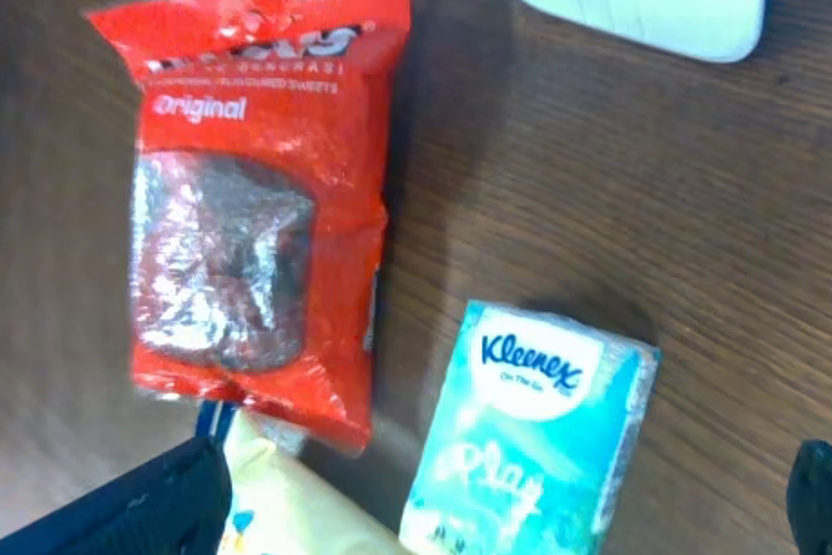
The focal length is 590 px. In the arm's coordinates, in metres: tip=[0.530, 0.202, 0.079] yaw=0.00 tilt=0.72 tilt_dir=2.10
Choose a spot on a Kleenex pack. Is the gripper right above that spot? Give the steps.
Kleenex pack: at (530, 447)
Going straight down, the gripper lands at: (599, 432)
Offset right in the picture ≈ -0.018 m
Offset up in the picture ≈ -0.004 m
Picture right, in the arm's axes = (cos(yaw), sin(yaw)) = (cos(0.00), sin(0.00)) = (1.000, 0.000)
Picture up, in the arm's axes = (-sin(yaw), cos(yaw)) = (0.000, 1.000)
Move = offset right · picture right + offset up · picture up = -0.018 · (1.000, 0.000) + (-0.004) · (0.000, 1.000) = (-0.018, -0.004) m
New position = tip + move = (0.530, 0.202) + (-0.018, -0.004) = (0.512, 0.198) m
Length of the move = √((-0.018)² + (-0.004)²) = 0.018 m
Lined up (within 0.02 m)? 0.018 < 0.02, so yes
